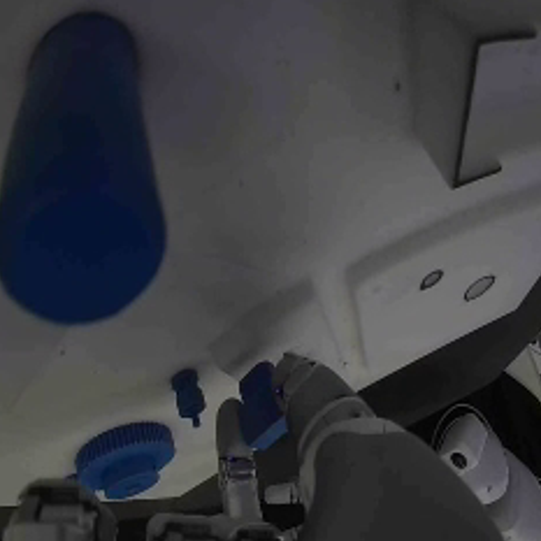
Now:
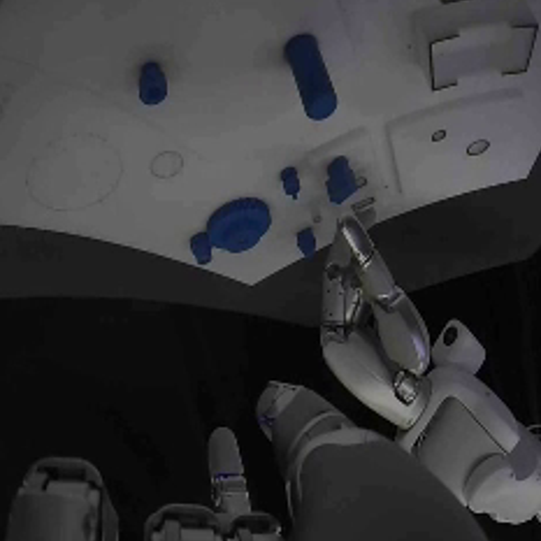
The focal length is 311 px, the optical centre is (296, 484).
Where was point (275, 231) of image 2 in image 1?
[189, 448]
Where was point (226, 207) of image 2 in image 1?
[99, 441]
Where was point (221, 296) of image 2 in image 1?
[142, 510]
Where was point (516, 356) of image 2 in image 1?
hidden
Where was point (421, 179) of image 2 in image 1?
[393, 345]
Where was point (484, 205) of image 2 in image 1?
[459, 351]
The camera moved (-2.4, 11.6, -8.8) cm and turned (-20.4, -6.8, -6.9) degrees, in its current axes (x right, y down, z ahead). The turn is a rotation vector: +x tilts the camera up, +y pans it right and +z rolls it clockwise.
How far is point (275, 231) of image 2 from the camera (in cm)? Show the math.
Match in image 1: (189, 448)
Lens distortion: too large to triangulate
Depth ≈ 30.5 cm
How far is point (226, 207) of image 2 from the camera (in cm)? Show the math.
Match in image 1: (99, 441)
Lens distortion: too large to triangulate
Depth ≈ 23.3 cm
